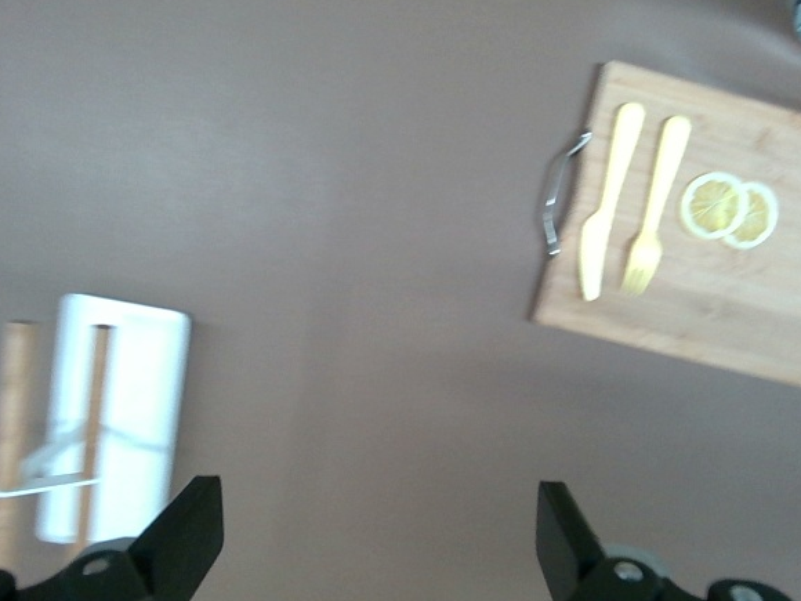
[request] Is the white flat tray at (x=141, y=372) on the gripper's right or left side?
[reply] left
[request] if the hand moves 500 millimetres straight ahead, does it still fall short of the white flat tray at (x=141, y=372)
[reply] nope
